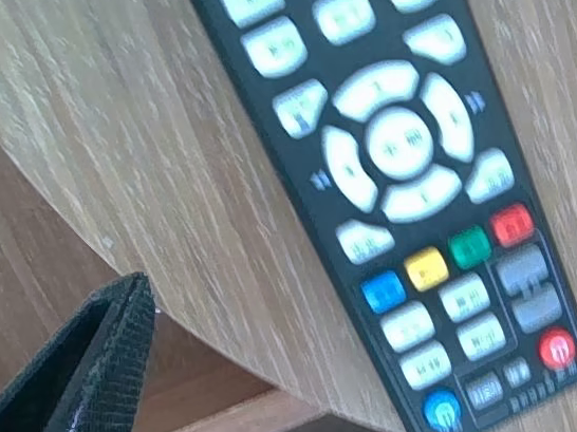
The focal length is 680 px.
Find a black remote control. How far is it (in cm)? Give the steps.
Position in the image: (332, 10)
Endpoints: (294, 202), (500, 99)
Apparent size = √((500 - 294)² + (202 - 99)²) = 230 px
Real size ≈ 4.8 cm
Depth = focal length × real size / apparent size = 680 × 4.8 / 230 = 14.2 cm
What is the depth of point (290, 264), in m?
0.162
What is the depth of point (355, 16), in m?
0.131
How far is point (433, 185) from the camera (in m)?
0.144
